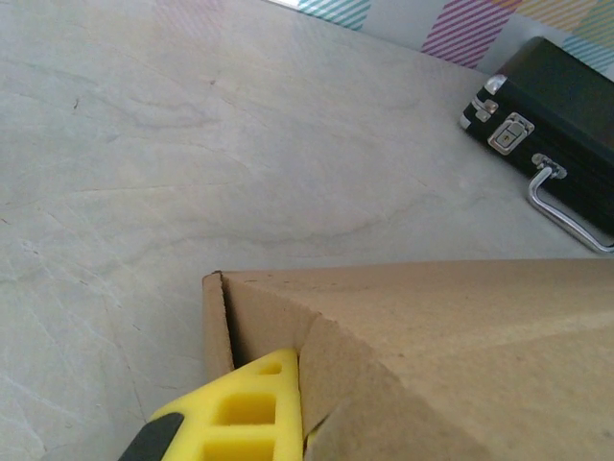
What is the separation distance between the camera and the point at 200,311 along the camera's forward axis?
0.216 meters

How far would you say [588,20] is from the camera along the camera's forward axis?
47.5 centimetres

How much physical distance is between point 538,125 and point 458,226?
142 millimetres

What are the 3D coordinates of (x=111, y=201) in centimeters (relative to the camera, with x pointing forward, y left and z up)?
(24.0, 12.1, 2.0)

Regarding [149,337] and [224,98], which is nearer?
[149,337]

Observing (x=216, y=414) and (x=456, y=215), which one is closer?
(x=216, y=414)

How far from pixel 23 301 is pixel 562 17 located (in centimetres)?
63.0

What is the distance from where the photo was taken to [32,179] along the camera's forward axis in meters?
0.232

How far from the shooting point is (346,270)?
251 millimetres

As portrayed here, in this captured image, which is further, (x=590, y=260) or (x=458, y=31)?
(x=458, y=31)

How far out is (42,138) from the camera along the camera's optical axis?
0.823 ft

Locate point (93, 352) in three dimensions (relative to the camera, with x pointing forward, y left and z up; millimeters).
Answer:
(188, 105, -61)

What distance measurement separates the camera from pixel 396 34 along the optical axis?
0.493m

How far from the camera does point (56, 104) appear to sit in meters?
0.271

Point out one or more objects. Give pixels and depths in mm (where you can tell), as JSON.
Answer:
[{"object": "metal handle", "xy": [566, 222], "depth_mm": 362}, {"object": "box", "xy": [460, 336]}]

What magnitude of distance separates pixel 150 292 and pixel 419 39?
1.553ft

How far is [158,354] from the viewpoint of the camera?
0.644 ft

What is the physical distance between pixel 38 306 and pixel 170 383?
79mm
